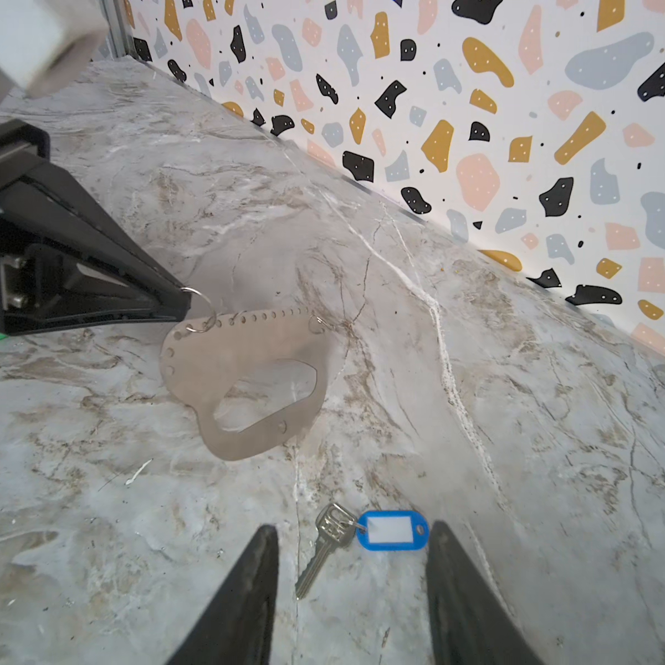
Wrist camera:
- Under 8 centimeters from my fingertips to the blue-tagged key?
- no
